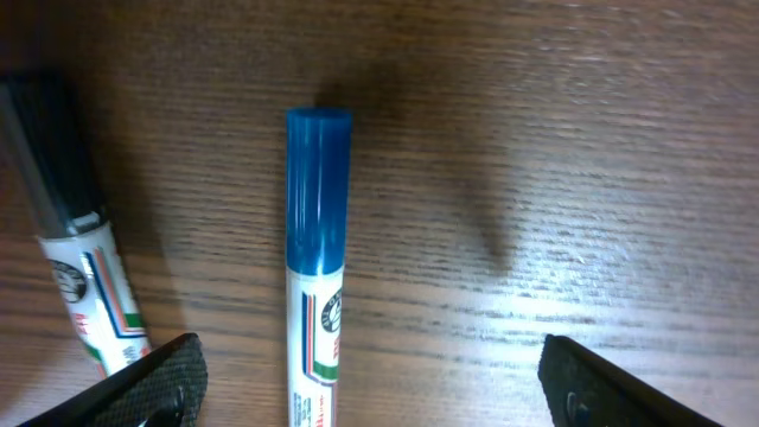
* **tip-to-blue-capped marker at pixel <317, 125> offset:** left by 1.2 cm, up by 5.4 cm, forward by 0.8 cm
